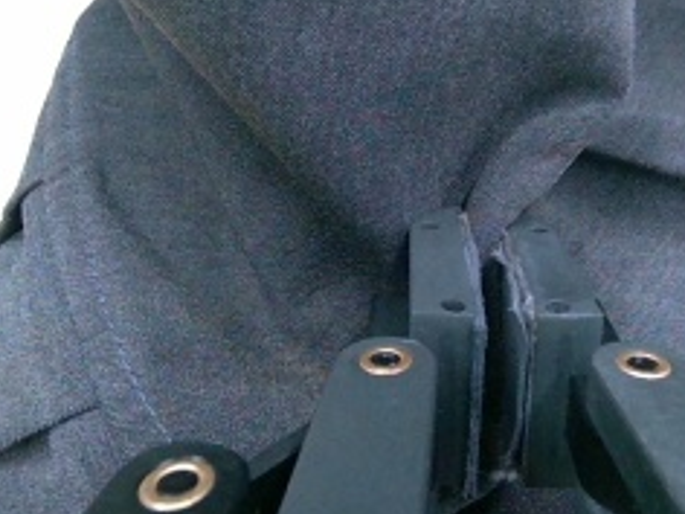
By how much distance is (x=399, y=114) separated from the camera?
0.123 m

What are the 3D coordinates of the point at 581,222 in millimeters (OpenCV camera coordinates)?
(71, -10, 180)

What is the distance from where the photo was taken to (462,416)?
8.6 centimetres

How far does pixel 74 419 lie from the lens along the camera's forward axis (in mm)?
106

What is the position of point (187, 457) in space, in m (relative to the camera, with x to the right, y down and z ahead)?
(-0.015, 0.019, 0.065)

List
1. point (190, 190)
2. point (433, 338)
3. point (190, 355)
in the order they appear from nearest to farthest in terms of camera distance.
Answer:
point (433, 338) → point (190, 355) → point (190, 190)

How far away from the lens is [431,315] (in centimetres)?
8.4

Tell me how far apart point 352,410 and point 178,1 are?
2.69 inches

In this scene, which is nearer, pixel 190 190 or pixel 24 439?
pixel 24 439

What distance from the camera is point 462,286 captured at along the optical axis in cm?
8.9

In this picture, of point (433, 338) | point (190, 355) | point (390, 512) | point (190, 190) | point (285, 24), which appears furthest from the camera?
point (190, 190)

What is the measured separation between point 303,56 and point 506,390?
0.065 m

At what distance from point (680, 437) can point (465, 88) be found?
8.4 centimetres

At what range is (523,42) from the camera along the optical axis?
0.411ft

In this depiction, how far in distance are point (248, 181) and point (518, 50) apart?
67 millimetres

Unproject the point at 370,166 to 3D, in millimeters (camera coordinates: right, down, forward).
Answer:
(6, -18, 126)

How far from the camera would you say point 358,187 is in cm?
12.7

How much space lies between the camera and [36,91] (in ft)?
0.607

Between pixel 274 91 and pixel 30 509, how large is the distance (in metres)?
0.074

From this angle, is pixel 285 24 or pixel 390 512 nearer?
pixel 390 512

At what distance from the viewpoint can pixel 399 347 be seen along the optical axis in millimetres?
78

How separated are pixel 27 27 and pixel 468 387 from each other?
0.182 metres

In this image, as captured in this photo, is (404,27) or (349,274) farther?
(349,274)
